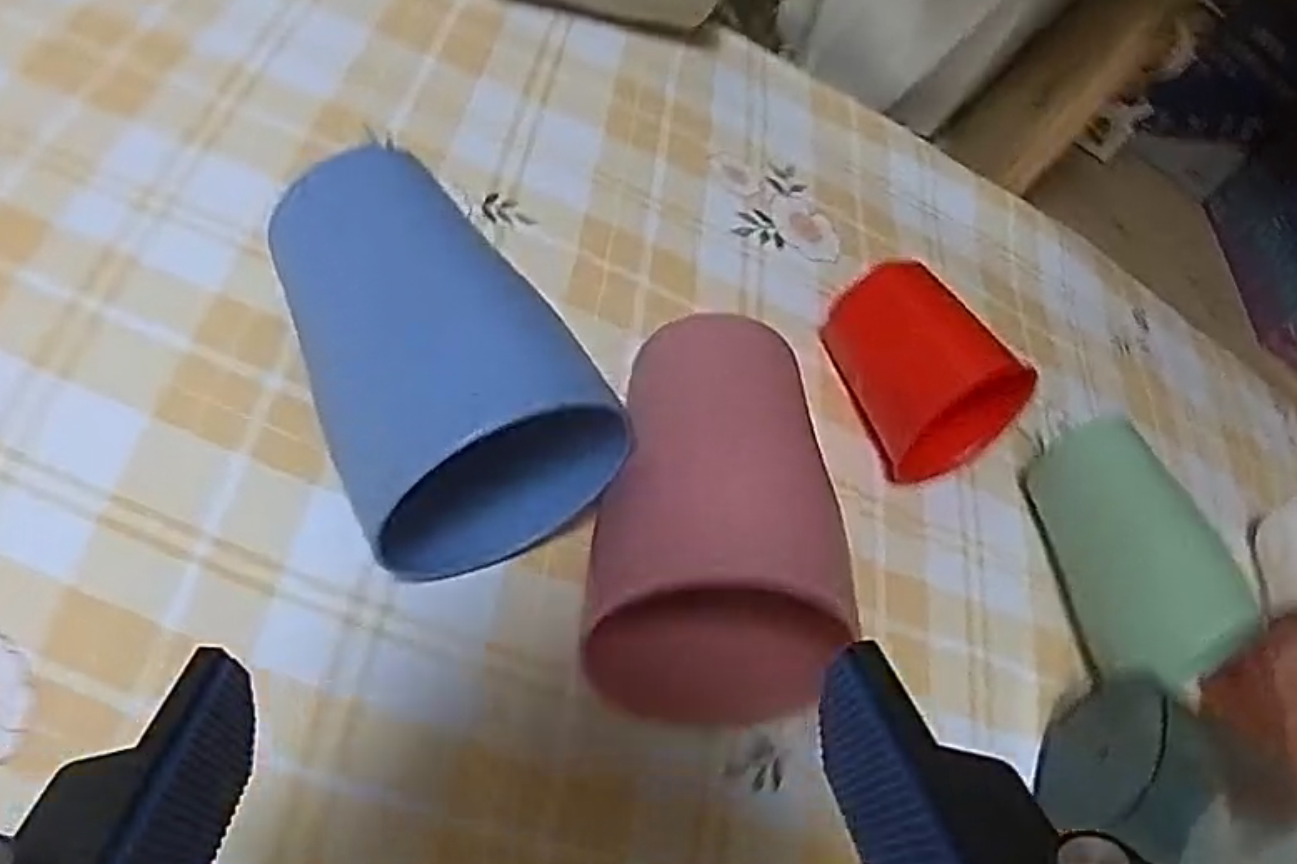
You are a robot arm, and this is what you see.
Which object has the greater depth, the green cup seen at (1154, 587) or the blue cup seen at (469, 421)? Reply in plain English.
the green cup
How wide must the gripper open to fit around the blue cup seen at (469, 421)? Reply in plain English.
That'd be about 2.5 in.
I'd like the real length of the blue cup seen at (469, 421), please. Reply in plain English.
Roughly 4.8 in.
